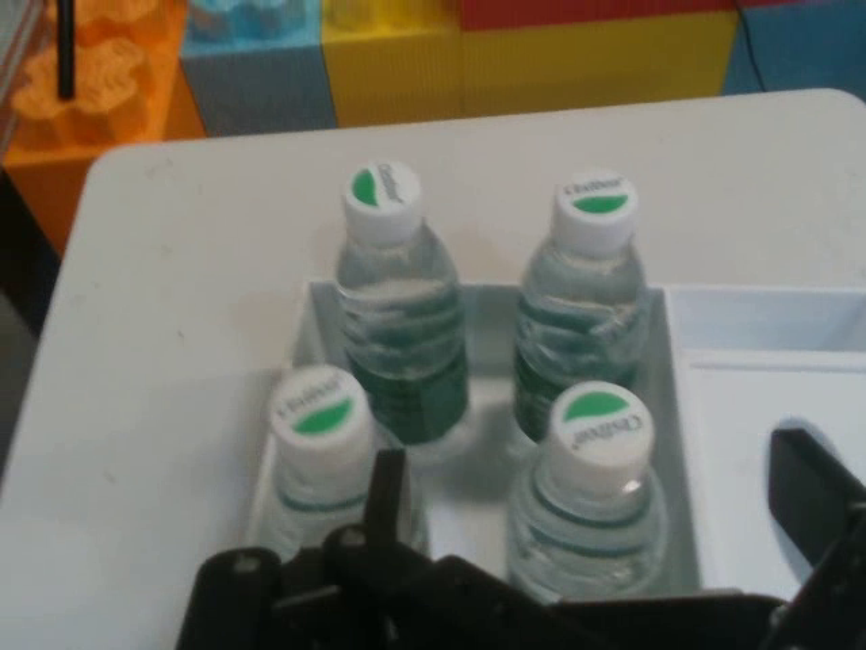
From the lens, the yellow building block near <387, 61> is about 0.89 m away.
